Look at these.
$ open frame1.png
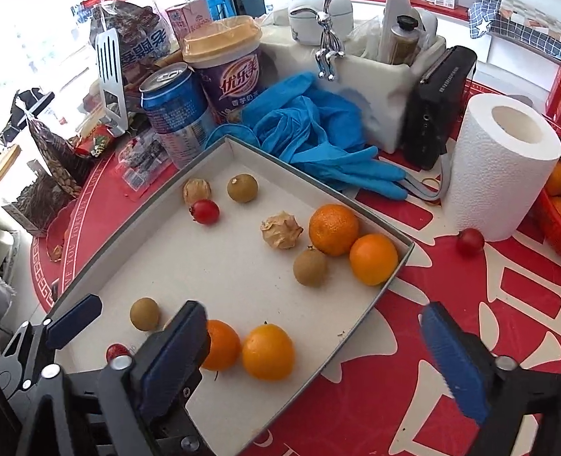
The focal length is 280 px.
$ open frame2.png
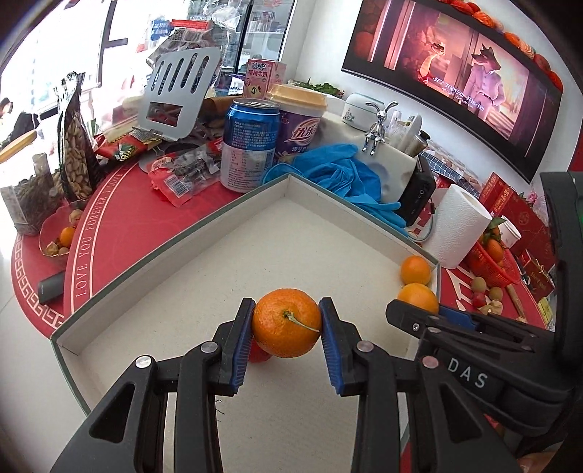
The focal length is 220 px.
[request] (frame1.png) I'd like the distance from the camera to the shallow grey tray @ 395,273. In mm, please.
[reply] about 166 mm
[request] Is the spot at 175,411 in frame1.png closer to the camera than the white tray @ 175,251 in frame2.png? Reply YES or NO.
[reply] YES
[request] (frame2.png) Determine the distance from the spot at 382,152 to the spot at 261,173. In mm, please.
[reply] about 163 mm
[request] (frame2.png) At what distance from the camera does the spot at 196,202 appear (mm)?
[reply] about 239 mm
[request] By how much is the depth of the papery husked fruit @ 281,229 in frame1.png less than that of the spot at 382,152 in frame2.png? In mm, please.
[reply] 56 mm
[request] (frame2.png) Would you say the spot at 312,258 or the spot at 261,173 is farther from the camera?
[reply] the spot at 261,173
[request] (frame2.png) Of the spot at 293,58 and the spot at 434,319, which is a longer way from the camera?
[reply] the spot at 293,58
